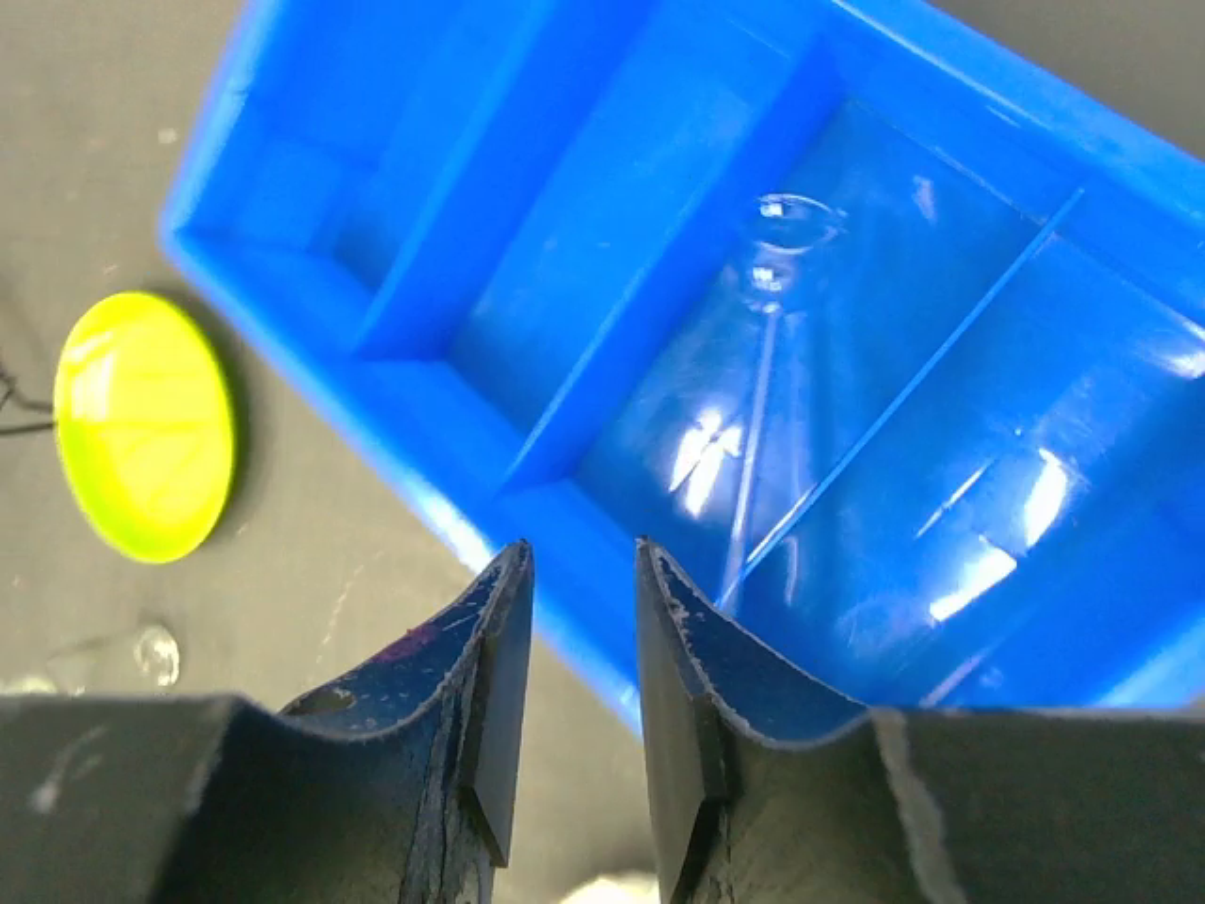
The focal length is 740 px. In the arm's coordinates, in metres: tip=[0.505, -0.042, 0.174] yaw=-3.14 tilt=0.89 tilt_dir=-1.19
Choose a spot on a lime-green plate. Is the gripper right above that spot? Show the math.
Lime-green plate: pixel (144, 415)
Going straight down, the gripper lands at: (746, 488)
Error right in the image ~ -0.355 m
Error up in the image ~ 0.024 m
Image right, in the arm's axes = (cos(yaw), sin(yaw)) = (cos(-3.14), sin(-3.14)) = (-1.000, -0.002)
Image up, in the arm's axes = (-sin(yaw), cos(yaw)) = (0.002, -1.000)
Move = error right * image right + error up * image up = -0.355 * (-1.000, -0.002) + 0.024 * (0.002, -1.000) = (0.355, -0.023) m
Goal = tip + move = (0.505, -0.042) + (0.355, -0.023) = (0.860, -0.065) m
Distance to move = sqrt(0.355**2 + (-0.023)**2) = 0.356 m
Lined up (within 0.02 m)? 0.356 >= 0.02, so no
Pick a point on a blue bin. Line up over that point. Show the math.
Blue bin: pixel (462, 208)
Going straight down, the gripper lands at: (746, 488)
Error right in the image ~ -0.099 m
Error up in the image ~ 0.104 m
Image right, in the arm's axes = (cos(yaw), sin(yaw)) = (cos(-3.14), sin(-3.14)) = (-1.000, -0.002)
Image up, in the arm's axes = (-sin(yaw), cos(yaw)) = (0.002, -1.000)
Move = error right * image right + error up * image up = -0.099 * (-1.000, -0.002) + 0.104 * (0.002, -1.000) = (0.099, -0.104) m
Goal = tip + move = (0.505, -0.042) + (0.099, -0.104) = (0.604, -0.146) m
Distance to move = sqrt(0.099**2 + (-0.104)**2) = 0.144 m
Lined up to begin with (within 0.02 m)? 0.144 >= 0.02, so no
